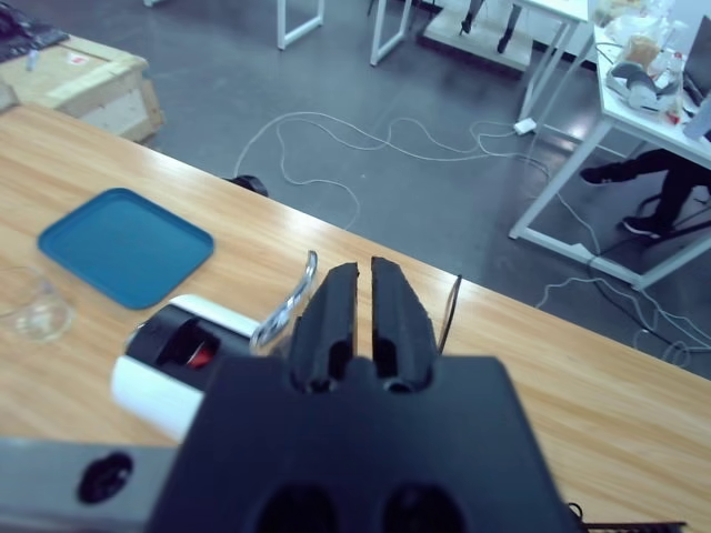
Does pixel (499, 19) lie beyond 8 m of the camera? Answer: No
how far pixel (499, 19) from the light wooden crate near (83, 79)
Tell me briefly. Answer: Around 3.74 m, point to point.
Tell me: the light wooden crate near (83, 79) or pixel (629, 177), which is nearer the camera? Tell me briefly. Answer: I'd say the light wooden crate near (83, 79).
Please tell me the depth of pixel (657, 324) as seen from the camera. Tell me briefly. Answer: It's about 1.62 m away.
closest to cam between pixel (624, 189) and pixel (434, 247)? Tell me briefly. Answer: That would be pixel (434, 247).
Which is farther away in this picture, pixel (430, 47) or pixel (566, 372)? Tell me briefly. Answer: Pixel (430, 47) is farther.
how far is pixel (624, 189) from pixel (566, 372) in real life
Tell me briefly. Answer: They're about 2.44 m apart.
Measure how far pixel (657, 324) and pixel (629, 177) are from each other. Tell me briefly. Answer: 0.91 m or so.
